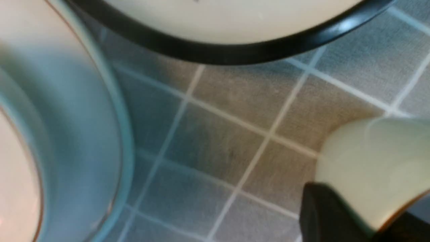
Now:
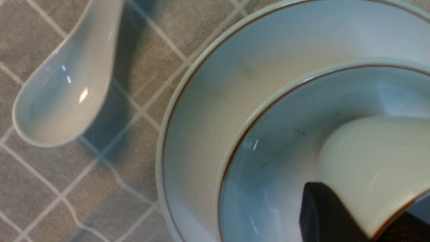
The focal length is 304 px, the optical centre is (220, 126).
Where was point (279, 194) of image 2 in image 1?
out of view
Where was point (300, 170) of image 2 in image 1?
out of view
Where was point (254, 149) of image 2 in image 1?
out of view
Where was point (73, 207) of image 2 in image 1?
out of view
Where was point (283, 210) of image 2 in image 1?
out of view
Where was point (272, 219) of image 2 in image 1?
out of view
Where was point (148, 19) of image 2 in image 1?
out of view
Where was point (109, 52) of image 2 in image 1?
out of view
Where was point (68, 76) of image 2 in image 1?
out of view
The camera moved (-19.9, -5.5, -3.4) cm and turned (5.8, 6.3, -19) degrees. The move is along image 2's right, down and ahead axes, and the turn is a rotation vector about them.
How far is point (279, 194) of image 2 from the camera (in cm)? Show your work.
Same point in image 1: out of view, so can't triangulate
Depth by eye ≈ 17.8 cm
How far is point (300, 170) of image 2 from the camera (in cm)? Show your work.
Same point in image 1: out of view, so can't triangulate
Depth by eye ≈ 17.3 cm
